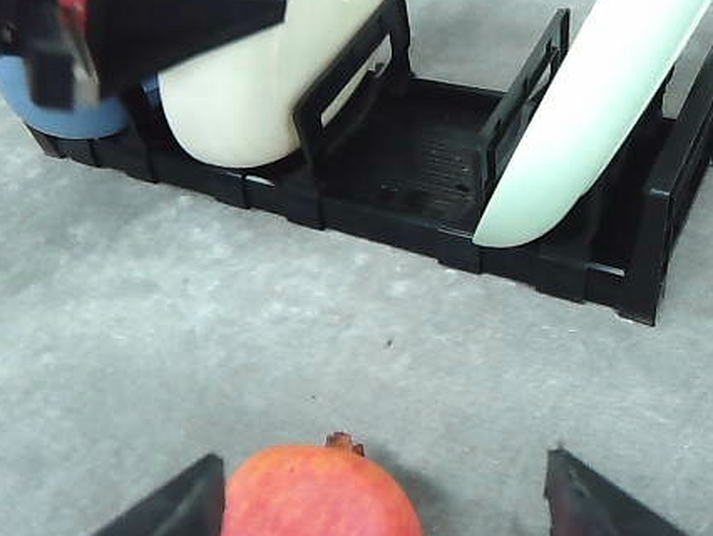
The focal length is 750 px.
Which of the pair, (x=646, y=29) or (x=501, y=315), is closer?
(x=646, y=29)

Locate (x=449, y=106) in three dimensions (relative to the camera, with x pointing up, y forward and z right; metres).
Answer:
(0.094, 0.441, 0.054)

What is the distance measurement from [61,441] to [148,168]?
174 millimetres

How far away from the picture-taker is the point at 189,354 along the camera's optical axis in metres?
0.371

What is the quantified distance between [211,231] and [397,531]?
0.772 feet

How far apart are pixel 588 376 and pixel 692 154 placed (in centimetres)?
9.8

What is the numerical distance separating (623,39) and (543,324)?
150 mm

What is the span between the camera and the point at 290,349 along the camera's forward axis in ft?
1.178

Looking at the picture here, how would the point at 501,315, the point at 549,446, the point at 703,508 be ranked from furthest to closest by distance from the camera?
the point at 501,315 → the point at 549,446 → the point at 703,508

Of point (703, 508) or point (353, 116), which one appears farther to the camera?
point (353, 116)

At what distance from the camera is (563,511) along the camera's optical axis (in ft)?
0.362

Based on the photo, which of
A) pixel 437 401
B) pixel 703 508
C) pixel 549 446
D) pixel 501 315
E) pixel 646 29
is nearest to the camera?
pixel 646 29

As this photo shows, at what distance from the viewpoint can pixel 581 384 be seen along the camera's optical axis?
1.028ft

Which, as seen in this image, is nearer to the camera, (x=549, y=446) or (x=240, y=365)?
(x=549, y=446)

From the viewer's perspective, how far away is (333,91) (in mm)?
372

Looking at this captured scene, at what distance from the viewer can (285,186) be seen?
0.401 meters

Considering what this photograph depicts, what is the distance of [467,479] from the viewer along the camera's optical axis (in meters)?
0.297

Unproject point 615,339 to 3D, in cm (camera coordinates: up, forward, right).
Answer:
(-3.1, 32.5, 11.2)

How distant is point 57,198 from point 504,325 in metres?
0.292

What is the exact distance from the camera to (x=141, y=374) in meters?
0.369

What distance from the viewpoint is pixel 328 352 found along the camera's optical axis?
353 mm

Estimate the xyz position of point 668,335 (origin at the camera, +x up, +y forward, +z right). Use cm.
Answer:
(-2.9, 32.0, 13.4)

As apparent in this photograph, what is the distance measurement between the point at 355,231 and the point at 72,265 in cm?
16.3
